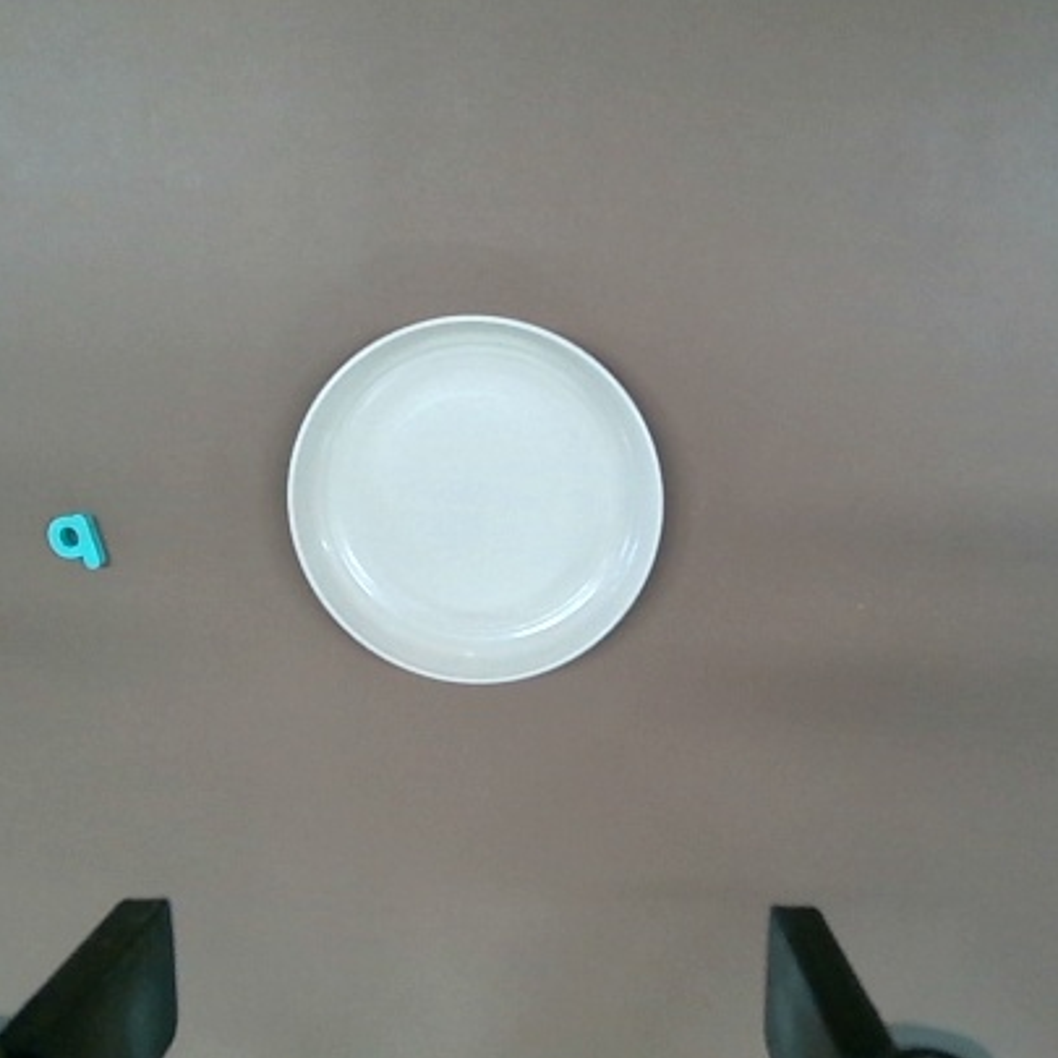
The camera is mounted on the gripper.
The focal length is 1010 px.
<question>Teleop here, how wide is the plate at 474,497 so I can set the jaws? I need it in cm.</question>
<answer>20.0 cm.</answer>
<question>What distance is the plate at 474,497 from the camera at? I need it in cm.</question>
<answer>55.4 cm.</answer>
